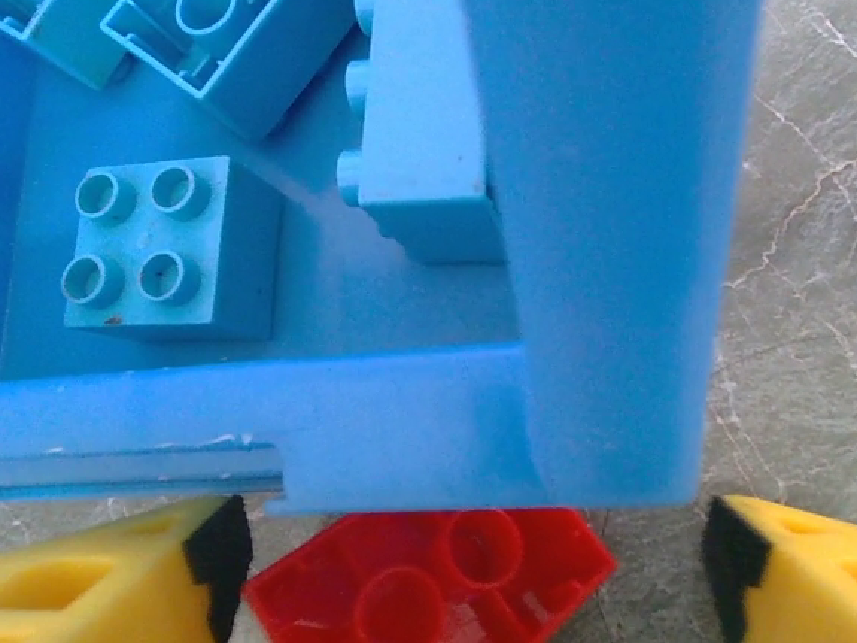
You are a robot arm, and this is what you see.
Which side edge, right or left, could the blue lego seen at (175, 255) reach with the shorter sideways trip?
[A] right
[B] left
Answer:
B
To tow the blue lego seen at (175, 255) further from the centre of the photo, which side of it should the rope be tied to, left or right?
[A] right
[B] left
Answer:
B
